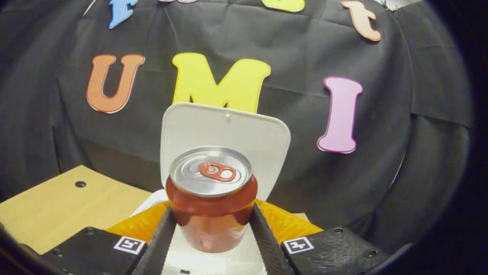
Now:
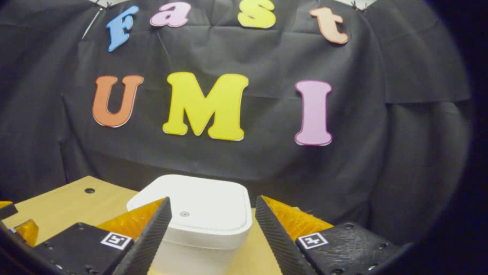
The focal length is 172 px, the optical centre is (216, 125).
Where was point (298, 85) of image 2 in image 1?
[328, 81]
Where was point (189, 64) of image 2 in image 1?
[200, 45]
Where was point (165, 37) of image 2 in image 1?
[174, 13]
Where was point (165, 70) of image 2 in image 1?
[171, 49]
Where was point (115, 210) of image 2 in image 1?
[110, 207]
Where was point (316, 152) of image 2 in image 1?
[336, 159]
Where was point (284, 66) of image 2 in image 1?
[312, 57]
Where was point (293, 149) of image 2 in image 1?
[313, 153]
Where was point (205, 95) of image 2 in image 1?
[217, 81]
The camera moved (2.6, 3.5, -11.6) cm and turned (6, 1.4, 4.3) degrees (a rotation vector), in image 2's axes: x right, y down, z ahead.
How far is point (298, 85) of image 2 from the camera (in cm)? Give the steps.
Same point in image 1: (328, 81)
Lens distortion: too large to triangulate
Depth ~ 63.6 cm
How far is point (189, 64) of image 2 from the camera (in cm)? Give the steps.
Same point in image 1: (200, 45)
Lens distortion: too large to triangulate
Depth ~ 72.4 cm
